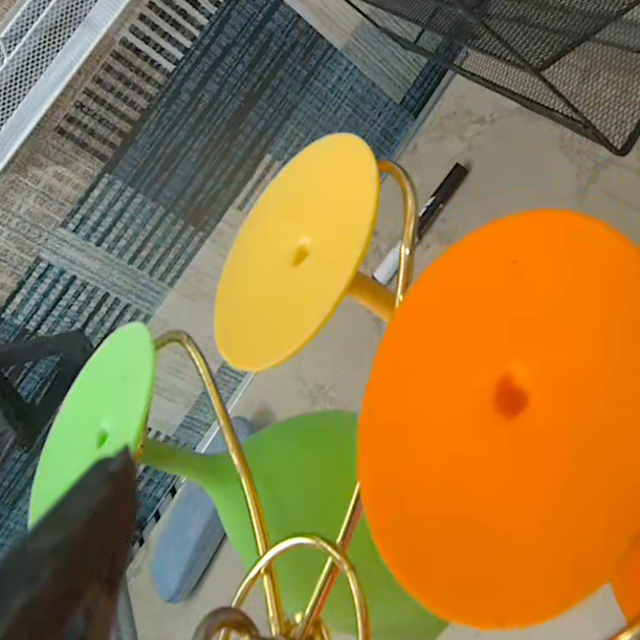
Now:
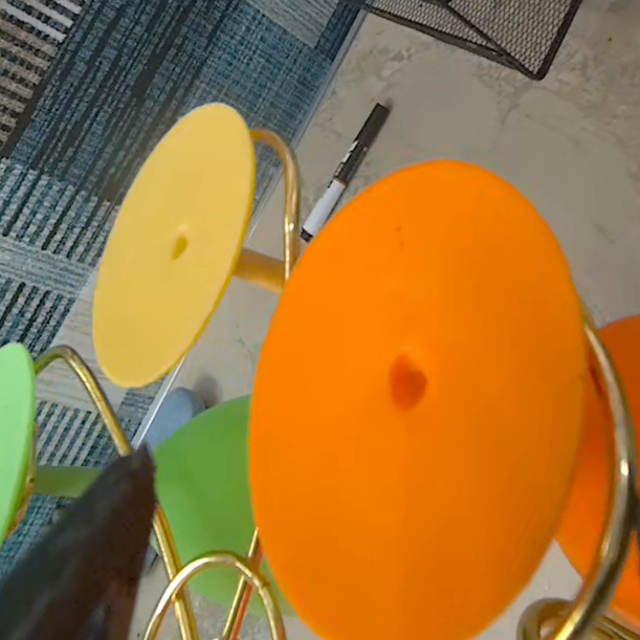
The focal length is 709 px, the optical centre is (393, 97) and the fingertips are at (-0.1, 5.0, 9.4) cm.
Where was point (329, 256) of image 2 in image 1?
[444, 279]
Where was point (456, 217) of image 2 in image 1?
[570, 258]
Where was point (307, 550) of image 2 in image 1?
[408, 528]
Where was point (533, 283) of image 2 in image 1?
[639, 325]
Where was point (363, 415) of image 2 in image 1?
[468, 420]
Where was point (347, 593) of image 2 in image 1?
[441, 568]
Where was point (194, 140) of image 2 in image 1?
[322, 163]
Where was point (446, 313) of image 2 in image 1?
[553, 341]
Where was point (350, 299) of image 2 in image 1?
[462, 318]
